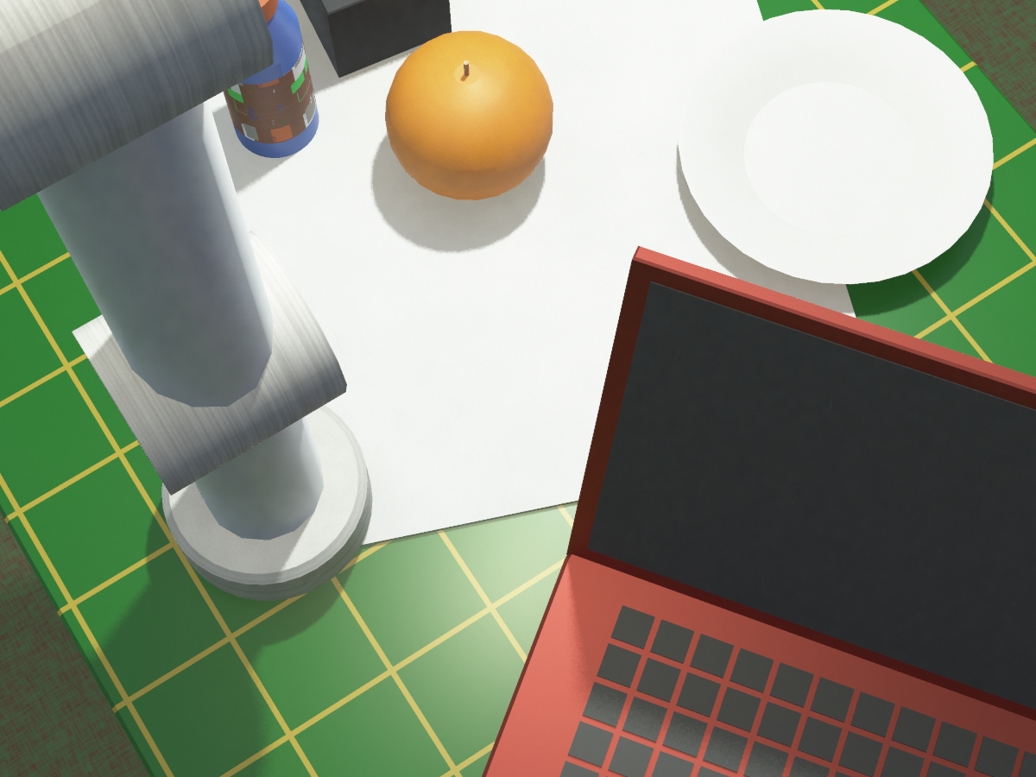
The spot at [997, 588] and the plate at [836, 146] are 274 millimeters apart.
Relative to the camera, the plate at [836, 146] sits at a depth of 911 millimeters.
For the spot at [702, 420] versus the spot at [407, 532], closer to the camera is the spot at [702, 420].
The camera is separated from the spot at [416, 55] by 862 millimeters.
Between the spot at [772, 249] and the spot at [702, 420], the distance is 181 millimeters.
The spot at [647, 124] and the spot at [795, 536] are 264 millimeters apart.
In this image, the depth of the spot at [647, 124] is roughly 922 millimeters.
